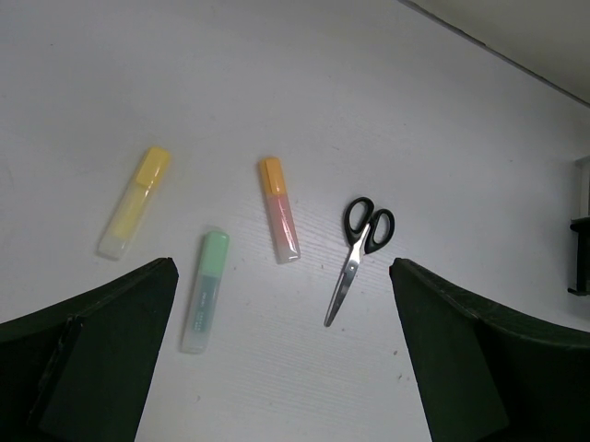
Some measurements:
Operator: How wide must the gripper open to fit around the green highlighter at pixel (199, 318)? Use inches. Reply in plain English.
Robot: The real-world width of the green highlighter at pixel (199, 318) is close to 0.9 in.
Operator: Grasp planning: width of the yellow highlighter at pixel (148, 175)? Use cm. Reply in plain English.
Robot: Width-wise, the yellow highlighter at pixel (148, 175) comes in at 2.3 cm.
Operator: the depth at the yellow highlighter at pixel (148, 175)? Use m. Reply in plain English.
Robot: Along the camera's viewing axis, the yellow highlighter at pixel (148, 175) is 0.355 m out.
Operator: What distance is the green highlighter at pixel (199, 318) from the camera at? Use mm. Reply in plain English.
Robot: Along the camera's viewing axis, the green highlighter at pixel (199, 318) is 345 mm out.
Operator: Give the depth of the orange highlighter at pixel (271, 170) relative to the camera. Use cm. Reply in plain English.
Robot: In camera coordinates, the orange highlighter at pixel (271, 170) has a depth of 39.8 cm.
